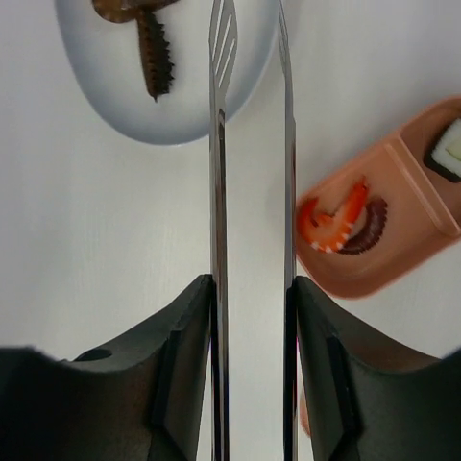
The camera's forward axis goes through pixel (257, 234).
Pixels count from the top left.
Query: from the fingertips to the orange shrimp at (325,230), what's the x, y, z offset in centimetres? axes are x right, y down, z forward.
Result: (6.0, -2.3, 17.8)
